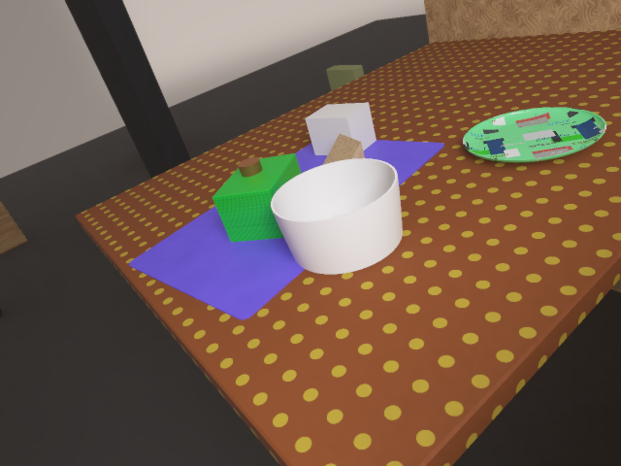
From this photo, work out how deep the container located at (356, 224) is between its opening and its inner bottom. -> about 6.2 centimeters
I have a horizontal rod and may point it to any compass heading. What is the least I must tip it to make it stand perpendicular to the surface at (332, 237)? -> about 4 deg
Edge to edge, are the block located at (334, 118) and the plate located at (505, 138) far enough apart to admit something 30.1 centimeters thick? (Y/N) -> N
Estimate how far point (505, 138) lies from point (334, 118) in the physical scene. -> about 23.5 centimeters
